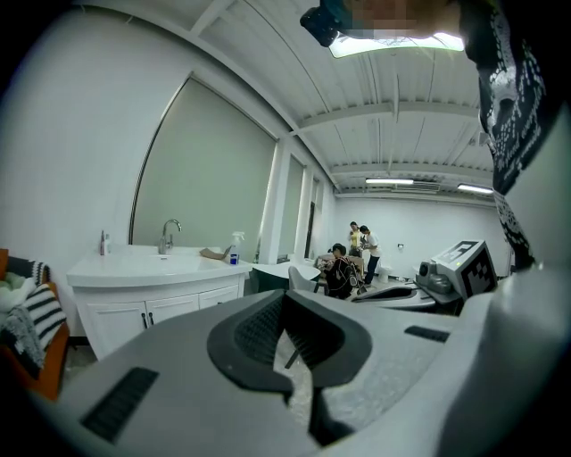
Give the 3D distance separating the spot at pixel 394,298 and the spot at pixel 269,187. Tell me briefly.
Approximately 2.06 meters.
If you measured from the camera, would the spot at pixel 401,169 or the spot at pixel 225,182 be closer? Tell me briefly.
Looks like the spot at pixel 225,182.
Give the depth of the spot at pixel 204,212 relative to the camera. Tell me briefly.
Estimated at 1.26 meters.
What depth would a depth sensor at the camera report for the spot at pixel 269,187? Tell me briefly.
Looks like 2.05 meters.
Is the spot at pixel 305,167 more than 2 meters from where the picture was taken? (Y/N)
Y
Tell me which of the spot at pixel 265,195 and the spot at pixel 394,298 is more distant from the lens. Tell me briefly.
Probably the spot at pixel 265,195.
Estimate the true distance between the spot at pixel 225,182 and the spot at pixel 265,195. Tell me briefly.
0.70 meters or so.
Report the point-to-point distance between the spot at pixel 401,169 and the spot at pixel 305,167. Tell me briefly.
Best guess: 2.27 meters.
